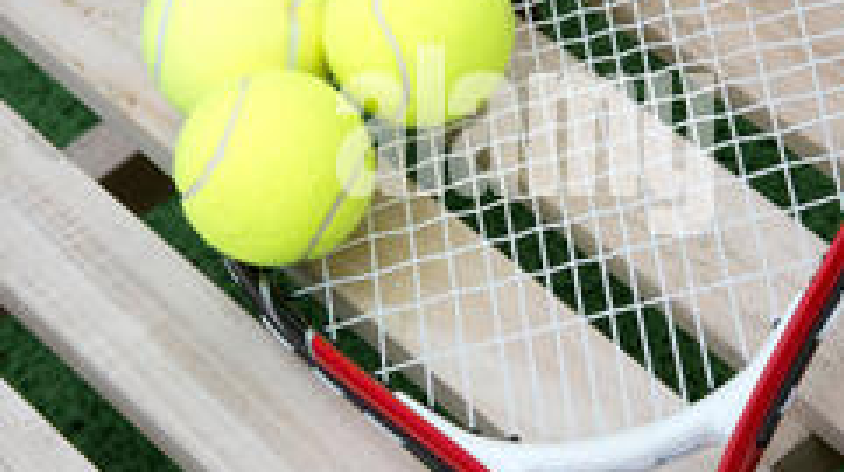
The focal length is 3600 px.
Q1. 0.04 meters of clearance, enough for the yellow tennis ball at pixel (274, 169)? Yes or no?
A1. no

Q2. Could you tell me how far apart the racket throat at pixel (618, 442) and the tennis racket at pixel (639, 229) really are?
A2. approximately 0.11 meters

